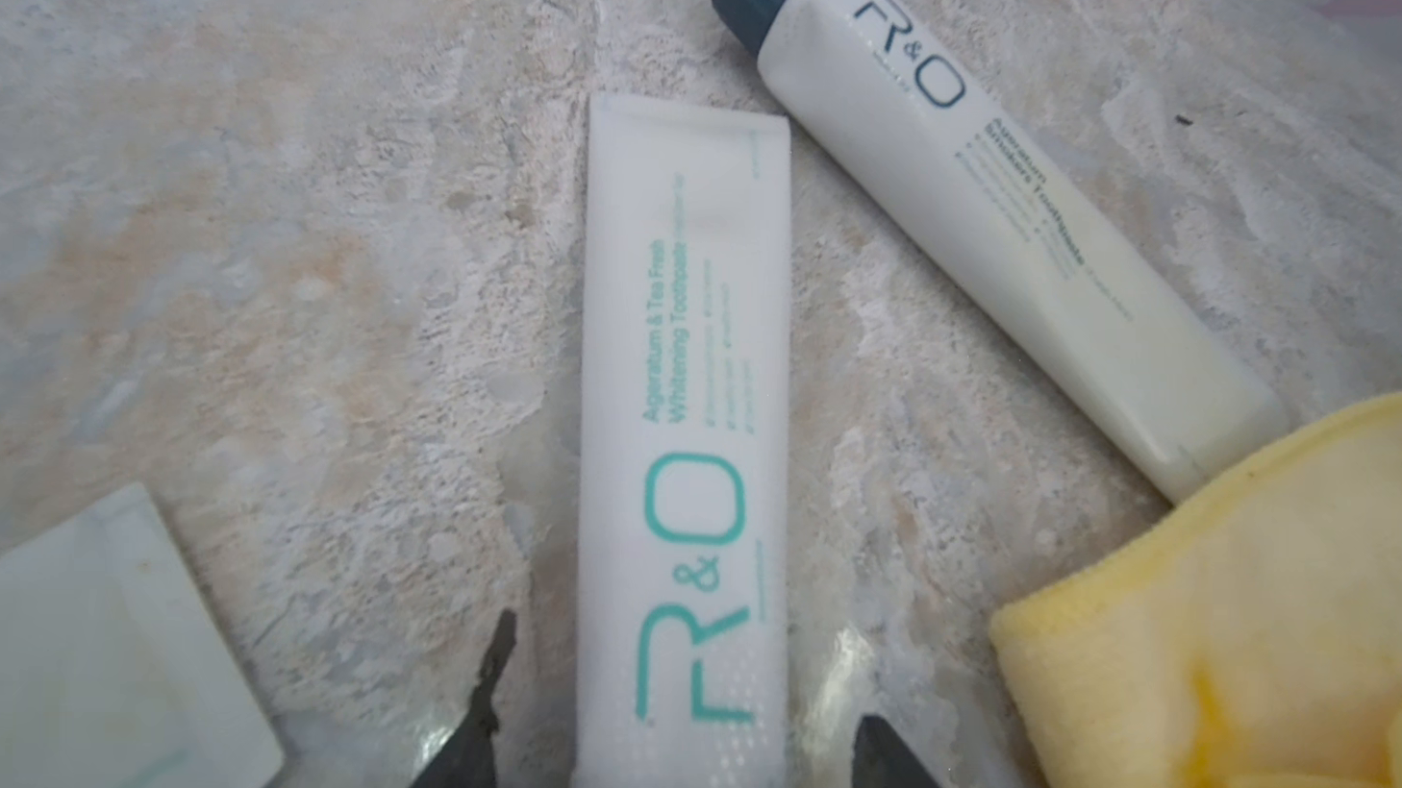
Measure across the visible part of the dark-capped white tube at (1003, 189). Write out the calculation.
Real span ≈ 3.5 cm
Opposite edges: (932, 260), (1043, 151)
Apparent span = sqrt((1043 - 932)^2 + (260 - 151)^2) = 156 px
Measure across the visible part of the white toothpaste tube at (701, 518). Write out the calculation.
Real span ≈ 3.3 cm
Opposite edges: (579, 518), (786, 519)
Apparent span = sqrt((786 - 579)^2 + (519 - 518)^2) = 207 px
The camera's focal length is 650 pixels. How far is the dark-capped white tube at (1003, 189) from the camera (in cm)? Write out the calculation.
Depth = focal length * real span / apparent span = 650 * 3.5 / 156 = 14.6 cm
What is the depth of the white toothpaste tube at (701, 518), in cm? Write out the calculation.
Depth = focal length * real span / apparent span = 650 * 3.3 / 207 = 10.4 cm
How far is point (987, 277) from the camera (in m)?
0.146
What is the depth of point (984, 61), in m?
0.199
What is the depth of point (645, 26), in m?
0.175
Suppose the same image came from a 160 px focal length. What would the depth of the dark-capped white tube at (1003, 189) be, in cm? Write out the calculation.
Depth = focal length * real span / apparent span = 160 * 3.5 / 156 = 3.6 cm
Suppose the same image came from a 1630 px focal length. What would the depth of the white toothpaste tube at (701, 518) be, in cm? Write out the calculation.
Depth = focal length * real span / apparent span = 1630 * 3.3 / 207 = 26.0 cm
